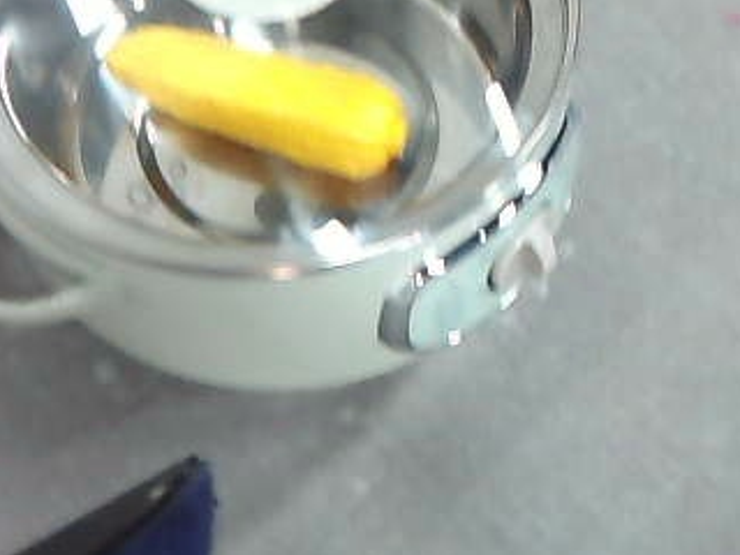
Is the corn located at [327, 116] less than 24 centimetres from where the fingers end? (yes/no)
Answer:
no
